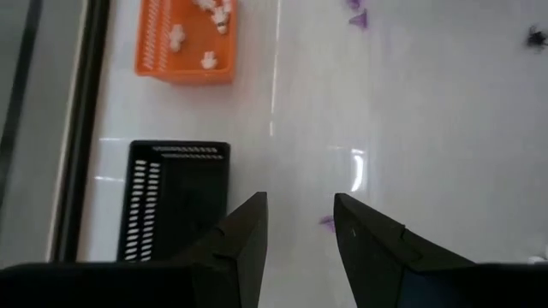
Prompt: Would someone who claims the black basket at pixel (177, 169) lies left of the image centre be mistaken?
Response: no

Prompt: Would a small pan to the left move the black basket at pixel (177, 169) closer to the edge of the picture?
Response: no

